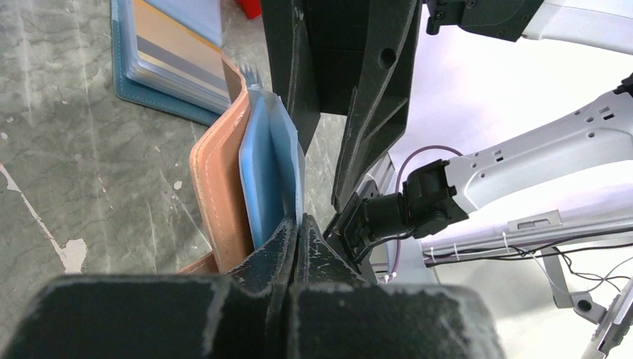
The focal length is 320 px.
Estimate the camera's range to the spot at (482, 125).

About 0.665 m.

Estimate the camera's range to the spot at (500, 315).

About 1.010 m.

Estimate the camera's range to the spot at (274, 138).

About 0.130 m.

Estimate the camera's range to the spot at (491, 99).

About 0.642 m.

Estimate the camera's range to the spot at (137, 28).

About 0.220 m.

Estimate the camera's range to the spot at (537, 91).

About 0.608 m.

